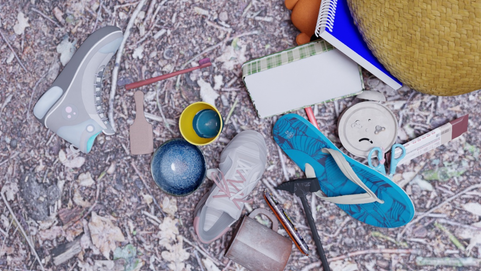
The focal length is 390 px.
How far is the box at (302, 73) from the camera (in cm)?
72.3
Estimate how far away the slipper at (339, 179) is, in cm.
72.5
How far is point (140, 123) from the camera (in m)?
0.82
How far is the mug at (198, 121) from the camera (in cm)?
75.3
